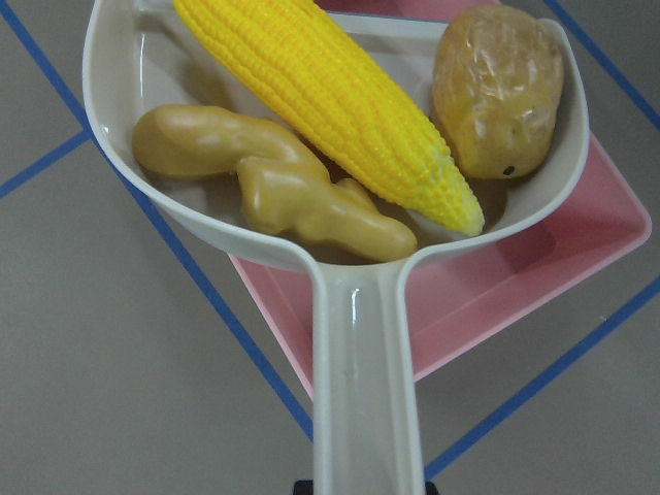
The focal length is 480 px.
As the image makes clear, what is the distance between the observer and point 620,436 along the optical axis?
1.241ft

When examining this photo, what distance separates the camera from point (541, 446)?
377 mm

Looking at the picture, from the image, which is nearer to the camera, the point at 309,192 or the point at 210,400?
the point at 309,192

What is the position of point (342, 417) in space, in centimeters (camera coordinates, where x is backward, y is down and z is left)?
(-14.4, 5.0, -0.4)

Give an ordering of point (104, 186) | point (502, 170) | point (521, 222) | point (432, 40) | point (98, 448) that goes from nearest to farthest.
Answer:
point (521, 222) → point (502, 170) → point (432, 40) → point (98, 448) → point (104, 186)

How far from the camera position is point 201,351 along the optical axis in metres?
0.39

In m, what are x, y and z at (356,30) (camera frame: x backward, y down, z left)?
(-0.249, -0.114, -0.013)

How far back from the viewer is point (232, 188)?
0.694 ft

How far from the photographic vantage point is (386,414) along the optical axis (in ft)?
0.47

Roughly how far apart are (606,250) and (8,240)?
1.516 feet

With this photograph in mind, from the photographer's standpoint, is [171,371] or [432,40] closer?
[432,40]

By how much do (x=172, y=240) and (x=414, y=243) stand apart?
0.27 metres

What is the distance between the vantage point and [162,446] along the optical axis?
1.241ft

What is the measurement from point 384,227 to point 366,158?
29mm

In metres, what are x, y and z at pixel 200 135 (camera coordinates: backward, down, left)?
(-0.190, -0.045, 0.051)

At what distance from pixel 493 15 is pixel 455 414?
0.957 ft

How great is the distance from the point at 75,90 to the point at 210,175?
0.29m

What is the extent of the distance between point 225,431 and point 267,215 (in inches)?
10.01

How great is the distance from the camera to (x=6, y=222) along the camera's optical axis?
0.40m

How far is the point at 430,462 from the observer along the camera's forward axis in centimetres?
37.5

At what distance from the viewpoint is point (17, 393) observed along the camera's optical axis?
1.258 ft

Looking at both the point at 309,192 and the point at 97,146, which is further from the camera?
the point at 97,146

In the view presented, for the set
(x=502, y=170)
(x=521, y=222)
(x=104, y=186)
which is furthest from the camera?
(x=104, y=186)
